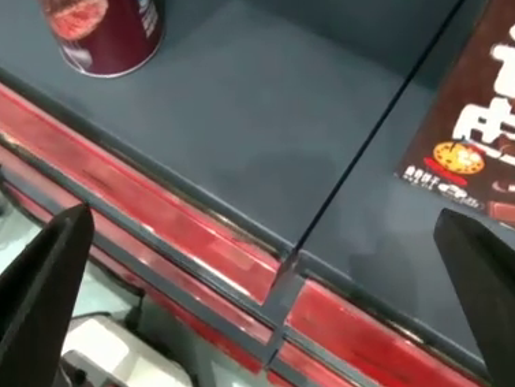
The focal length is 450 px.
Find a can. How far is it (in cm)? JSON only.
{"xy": [105, 21], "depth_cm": 23.0}
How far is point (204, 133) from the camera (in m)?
0.256
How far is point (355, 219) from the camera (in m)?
0.235
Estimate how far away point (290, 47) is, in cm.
26.6
